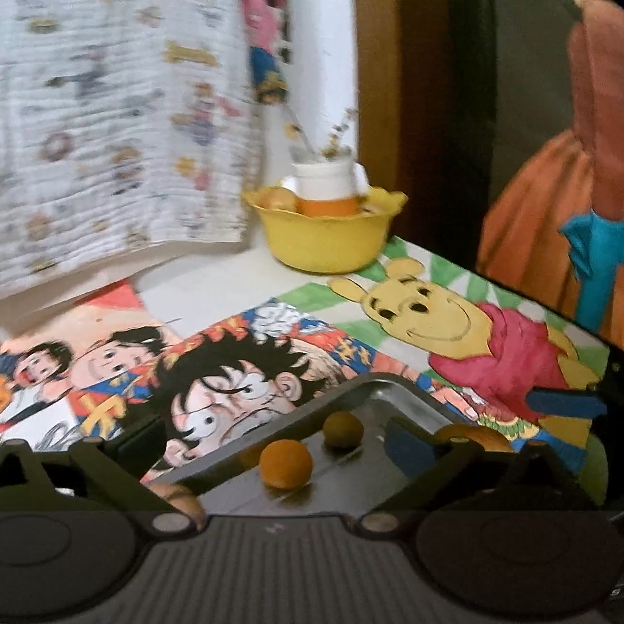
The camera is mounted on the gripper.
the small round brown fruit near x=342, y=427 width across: 3.1 cm.
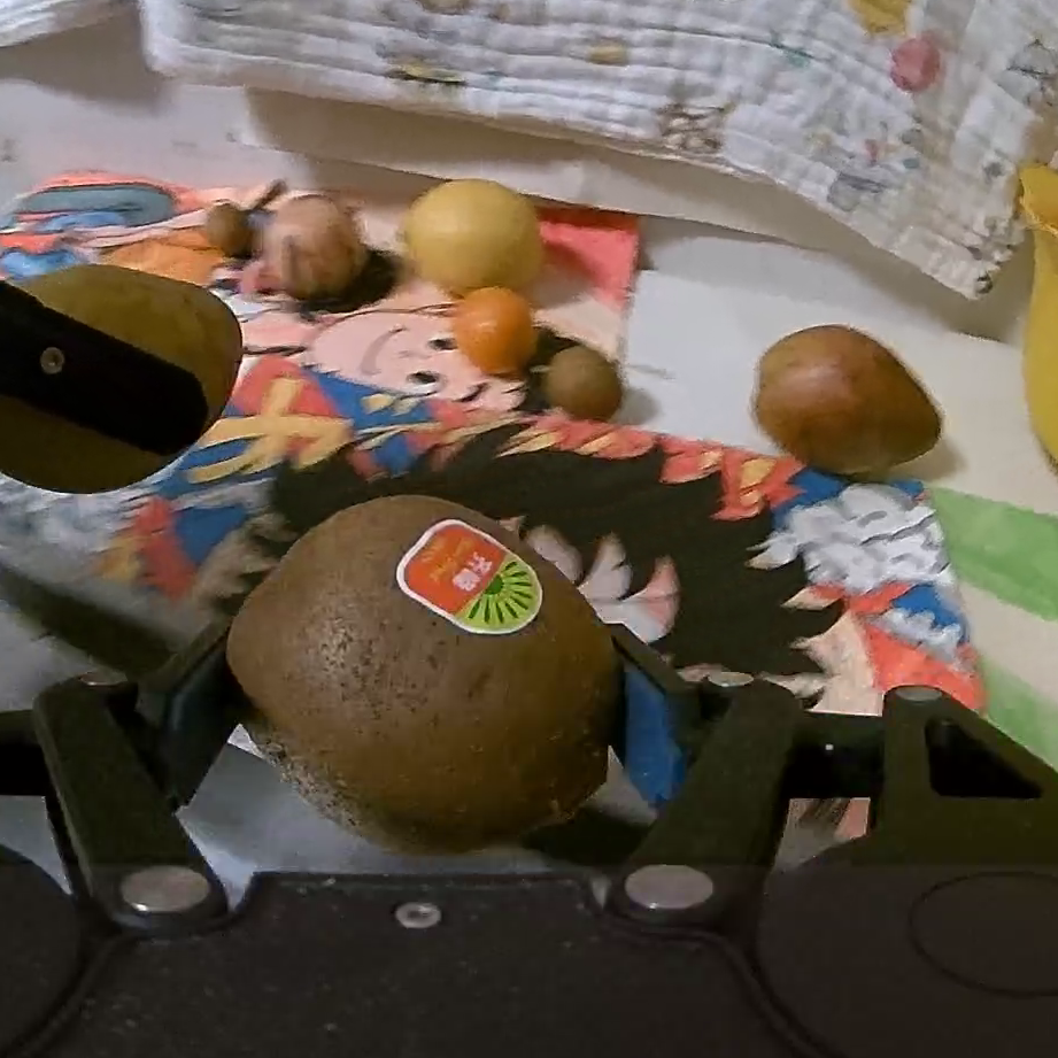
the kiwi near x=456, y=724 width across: 5.5 cm.
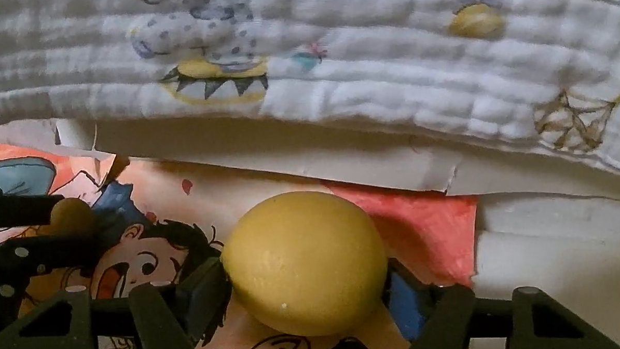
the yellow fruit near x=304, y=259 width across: 5.6 cm.
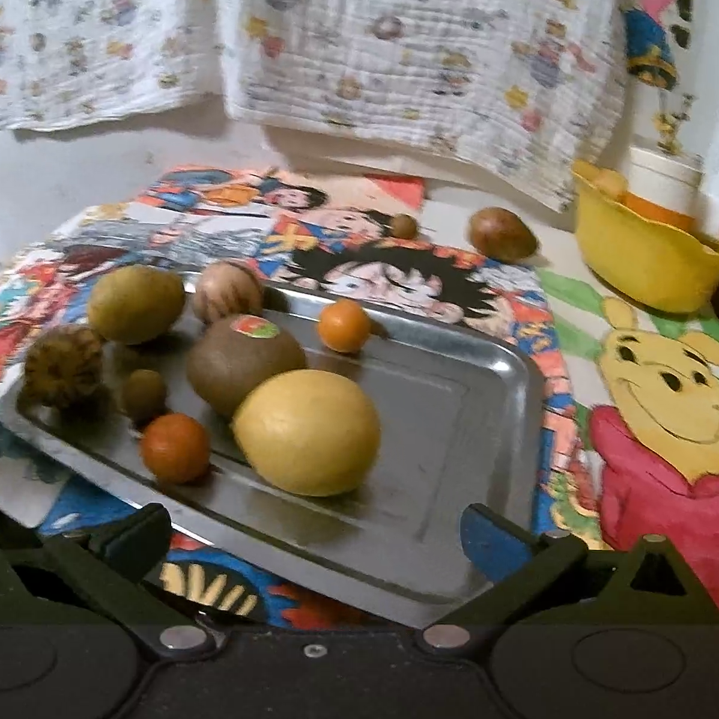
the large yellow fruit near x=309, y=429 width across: 6.4 cm.
